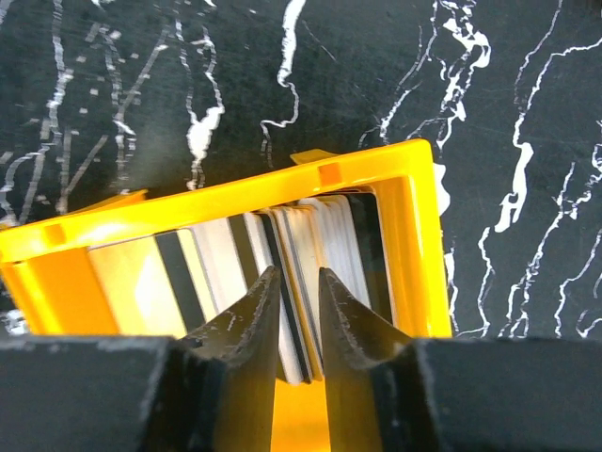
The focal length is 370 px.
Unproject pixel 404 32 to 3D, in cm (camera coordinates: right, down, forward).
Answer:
(5.1, -10.0, 18.4)

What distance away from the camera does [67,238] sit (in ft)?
0.386

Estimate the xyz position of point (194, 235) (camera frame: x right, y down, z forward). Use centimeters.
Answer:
(-5.6, 0.3, 18.6)

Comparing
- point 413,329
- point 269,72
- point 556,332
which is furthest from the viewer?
point 556,332

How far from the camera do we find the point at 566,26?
19.3 cm

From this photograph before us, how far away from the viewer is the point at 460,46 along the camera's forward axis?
0.621ft

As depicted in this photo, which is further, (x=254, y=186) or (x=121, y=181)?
(x=121, y=181)

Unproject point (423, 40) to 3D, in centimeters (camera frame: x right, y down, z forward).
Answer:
(6.1, -9.7, 18.6)

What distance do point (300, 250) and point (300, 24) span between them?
4.34 inches

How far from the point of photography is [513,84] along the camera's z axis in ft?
0.647

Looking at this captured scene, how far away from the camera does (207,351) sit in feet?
0.228

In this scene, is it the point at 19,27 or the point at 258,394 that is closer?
the point at 258,394

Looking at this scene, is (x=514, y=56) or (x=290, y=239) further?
(x=514, y=56)

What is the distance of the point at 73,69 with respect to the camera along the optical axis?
171 millimetres

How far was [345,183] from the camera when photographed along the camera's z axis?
121mm

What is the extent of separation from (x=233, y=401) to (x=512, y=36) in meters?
0.220

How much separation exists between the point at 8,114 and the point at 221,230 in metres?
0.114

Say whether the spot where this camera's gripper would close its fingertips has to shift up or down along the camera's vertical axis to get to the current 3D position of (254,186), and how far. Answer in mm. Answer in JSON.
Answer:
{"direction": "up", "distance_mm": 33}

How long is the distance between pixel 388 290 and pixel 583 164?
14.5 centimetres

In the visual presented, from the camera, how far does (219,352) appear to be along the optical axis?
0.225 ft

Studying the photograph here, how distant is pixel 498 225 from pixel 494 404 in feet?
0.689

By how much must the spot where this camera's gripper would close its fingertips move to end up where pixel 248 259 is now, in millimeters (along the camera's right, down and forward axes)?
(-25, -6, 25)

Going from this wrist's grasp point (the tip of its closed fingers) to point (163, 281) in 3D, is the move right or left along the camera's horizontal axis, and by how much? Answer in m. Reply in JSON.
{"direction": "left", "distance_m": 0.073}

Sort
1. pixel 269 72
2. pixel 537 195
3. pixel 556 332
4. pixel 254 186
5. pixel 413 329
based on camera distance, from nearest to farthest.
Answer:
pixel 254 186
pixel 413 329
pixel 269 72
pixel 537 195
pixel 556 332

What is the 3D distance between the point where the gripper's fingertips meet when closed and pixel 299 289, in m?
0.022

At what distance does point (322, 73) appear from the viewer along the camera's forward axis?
7.27 inches

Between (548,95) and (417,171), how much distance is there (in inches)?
5.27
